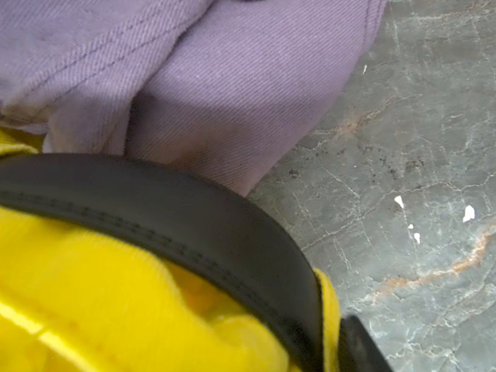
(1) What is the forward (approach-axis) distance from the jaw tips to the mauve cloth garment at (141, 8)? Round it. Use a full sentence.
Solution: Only counting the approach direction, the mauve cloth garment is forward of the fingertip plane by 6cm.
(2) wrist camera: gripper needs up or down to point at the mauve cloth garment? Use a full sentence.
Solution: For pointing at the mauve cloth garment, the required shift in the wrist image is up.
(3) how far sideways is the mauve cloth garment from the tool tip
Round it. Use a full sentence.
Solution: Laterally, the mauve cloth garment lies away from the gripper tips by 5cm left.
